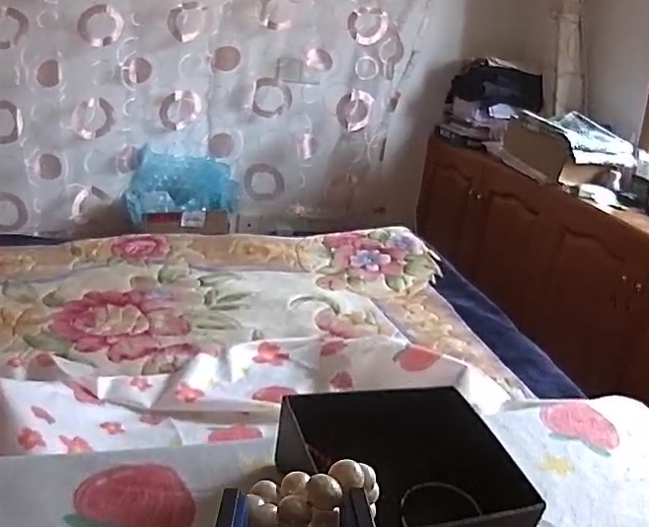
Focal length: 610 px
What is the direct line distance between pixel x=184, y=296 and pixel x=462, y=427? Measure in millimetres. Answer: ~932 millimetres
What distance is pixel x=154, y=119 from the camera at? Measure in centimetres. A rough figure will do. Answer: ~202 centimetres
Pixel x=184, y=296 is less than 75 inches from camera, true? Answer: yes
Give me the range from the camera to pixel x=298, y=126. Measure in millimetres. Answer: ~2183 millimetres
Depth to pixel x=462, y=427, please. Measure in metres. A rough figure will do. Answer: ~0.40 metres
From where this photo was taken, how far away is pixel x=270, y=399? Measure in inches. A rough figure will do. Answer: ~37 inches
